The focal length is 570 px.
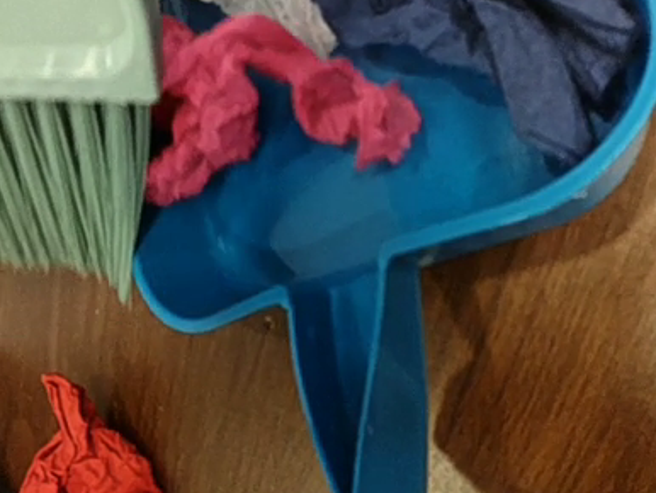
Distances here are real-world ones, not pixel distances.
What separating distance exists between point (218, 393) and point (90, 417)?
0.043 meters

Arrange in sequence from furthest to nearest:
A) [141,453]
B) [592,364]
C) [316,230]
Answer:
[141,453], [316,230], [592,364]

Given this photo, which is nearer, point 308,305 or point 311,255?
point 308,305

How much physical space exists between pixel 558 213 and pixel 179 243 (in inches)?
3.34

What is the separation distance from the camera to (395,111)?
0.103 meters

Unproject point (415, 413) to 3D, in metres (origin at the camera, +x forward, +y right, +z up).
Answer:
(0.080, 0.012, -0.024)

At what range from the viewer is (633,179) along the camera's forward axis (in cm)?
9.4

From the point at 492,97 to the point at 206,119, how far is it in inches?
2.25

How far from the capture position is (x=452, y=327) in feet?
0.369

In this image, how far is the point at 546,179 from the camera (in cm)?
9.2

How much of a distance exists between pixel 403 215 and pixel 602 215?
0.038 metres

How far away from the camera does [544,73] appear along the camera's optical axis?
0.073m

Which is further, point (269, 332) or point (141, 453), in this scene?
point (141, 453)

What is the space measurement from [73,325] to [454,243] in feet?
0.465

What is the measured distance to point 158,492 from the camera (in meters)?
0.155

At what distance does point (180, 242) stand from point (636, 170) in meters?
0.097

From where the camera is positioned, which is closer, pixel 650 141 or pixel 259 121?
pixel 650 141

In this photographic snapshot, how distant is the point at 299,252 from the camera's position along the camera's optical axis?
0.402 feet

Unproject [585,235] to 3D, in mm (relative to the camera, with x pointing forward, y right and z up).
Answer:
(99, 48, 2)

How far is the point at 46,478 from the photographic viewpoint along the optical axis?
15.0 centimetres

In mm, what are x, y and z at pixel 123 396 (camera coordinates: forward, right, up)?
(164, -63, -46)

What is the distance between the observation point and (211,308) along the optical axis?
117 millimetres

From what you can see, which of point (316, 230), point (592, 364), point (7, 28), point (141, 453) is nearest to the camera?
point (7, 28)
